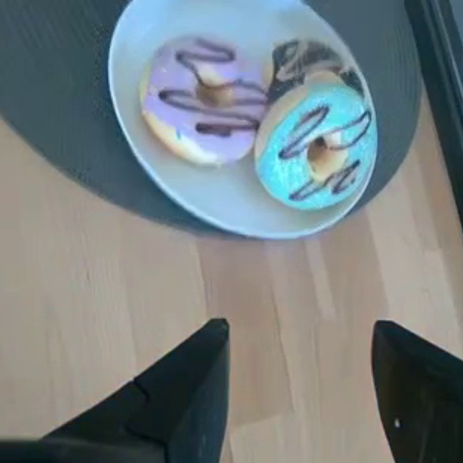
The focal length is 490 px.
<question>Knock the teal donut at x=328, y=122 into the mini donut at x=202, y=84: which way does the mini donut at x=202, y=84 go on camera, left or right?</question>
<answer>Left</answer>
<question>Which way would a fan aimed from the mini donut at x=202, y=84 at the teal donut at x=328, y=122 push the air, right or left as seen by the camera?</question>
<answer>Right</answer>
